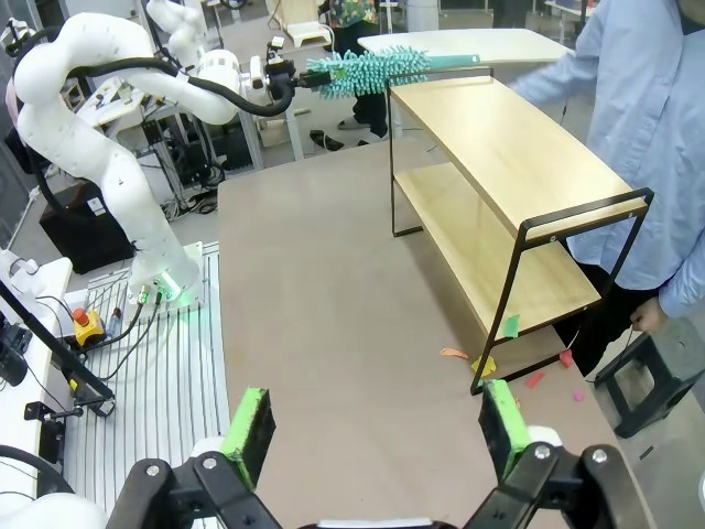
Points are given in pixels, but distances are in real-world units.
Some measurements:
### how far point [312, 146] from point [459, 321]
Just about 97.0 inches.

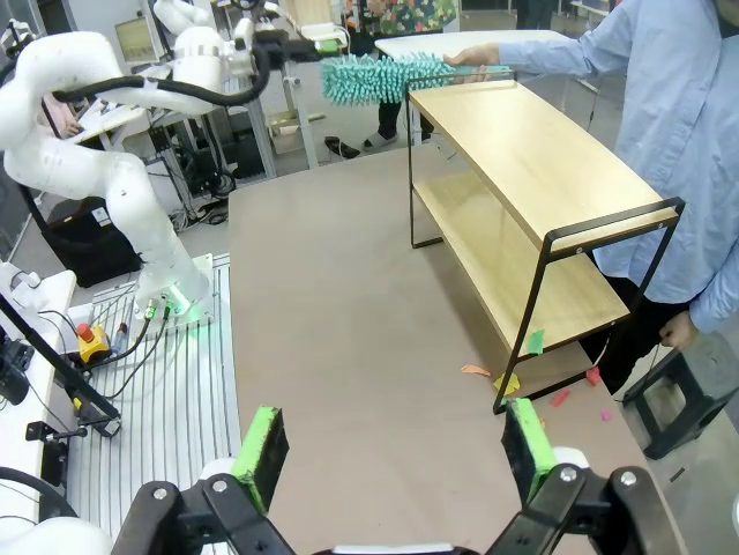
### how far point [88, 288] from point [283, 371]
Just about 90.5 inches.

